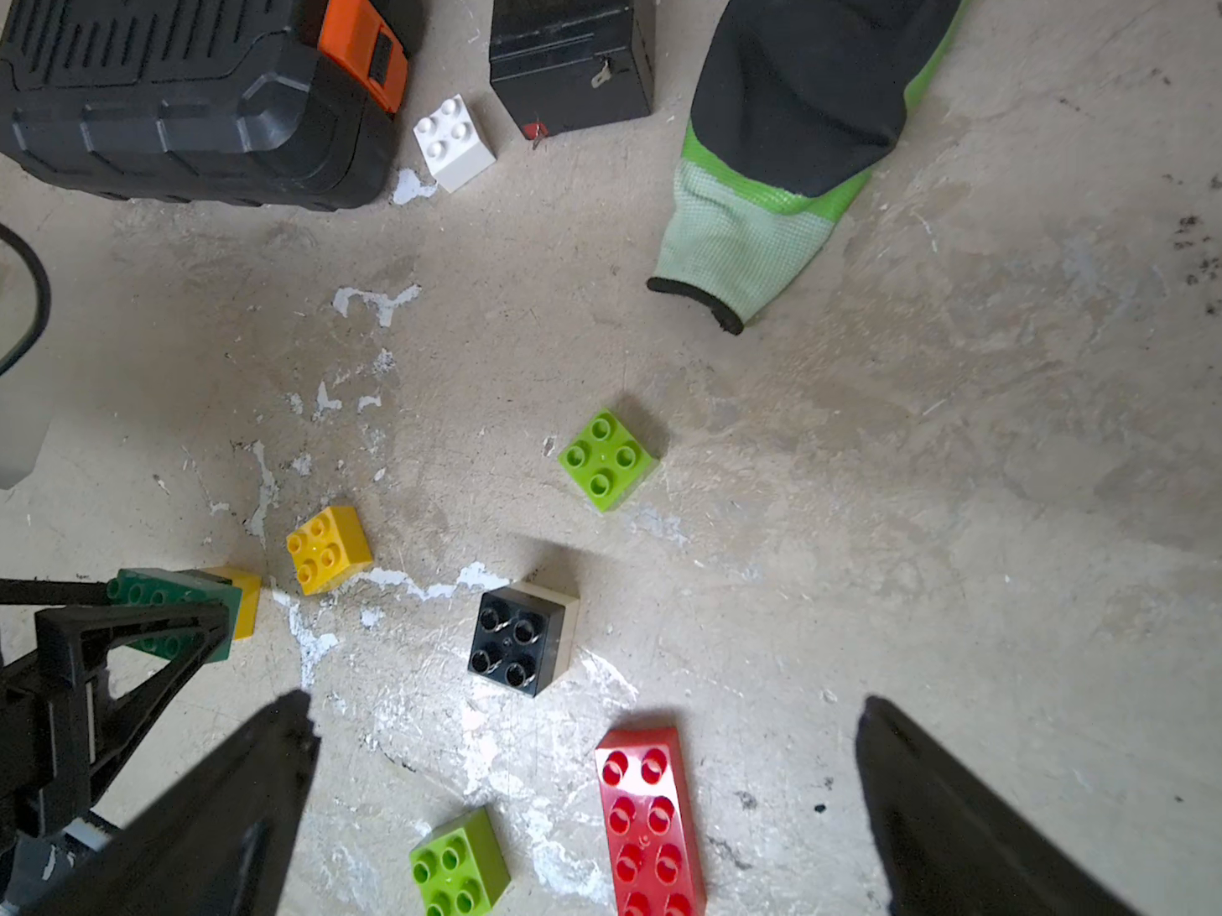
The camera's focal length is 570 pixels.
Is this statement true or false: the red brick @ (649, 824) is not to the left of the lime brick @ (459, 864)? true
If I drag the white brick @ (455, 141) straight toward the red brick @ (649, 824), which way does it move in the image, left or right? right
